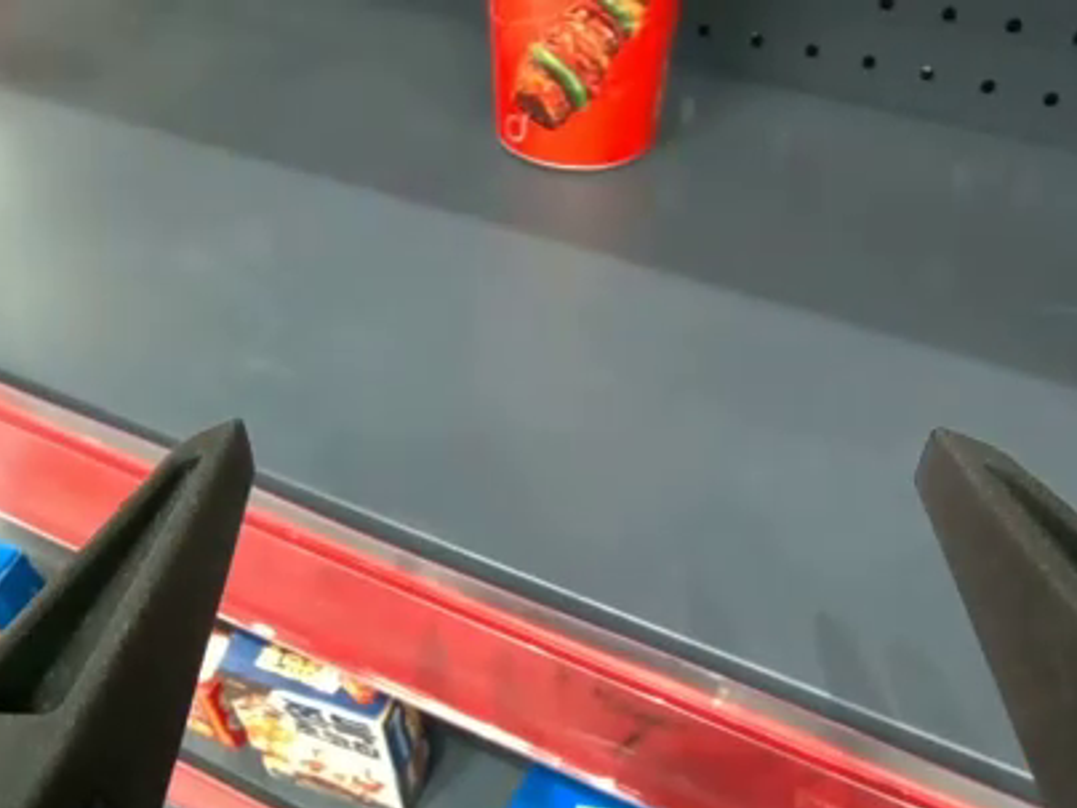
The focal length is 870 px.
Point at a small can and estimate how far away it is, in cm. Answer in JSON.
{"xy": [577, 49], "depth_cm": 31.1}
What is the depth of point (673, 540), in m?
0.232
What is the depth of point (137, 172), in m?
0.329
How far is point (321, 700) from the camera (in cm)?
45.3
